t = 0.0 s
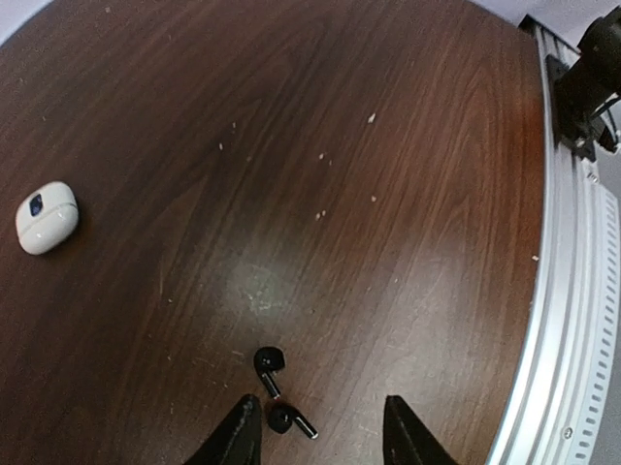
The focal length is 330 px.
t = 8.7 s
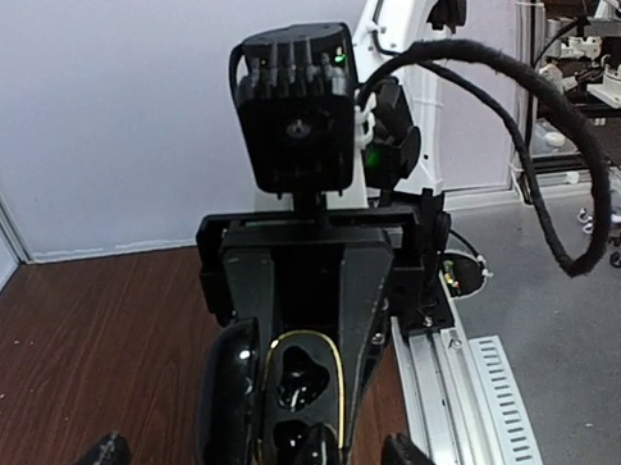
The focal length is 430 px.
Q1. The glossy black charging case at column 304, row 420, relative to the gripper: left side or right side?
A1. right

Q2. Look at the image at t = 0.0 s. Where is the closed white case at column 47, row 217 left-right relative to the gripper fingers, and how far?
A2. 18.7 centimeters to the left

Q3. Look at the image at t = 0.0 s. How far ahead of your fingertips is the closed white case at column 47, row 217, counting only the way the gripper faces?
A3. 9.6 centimeters

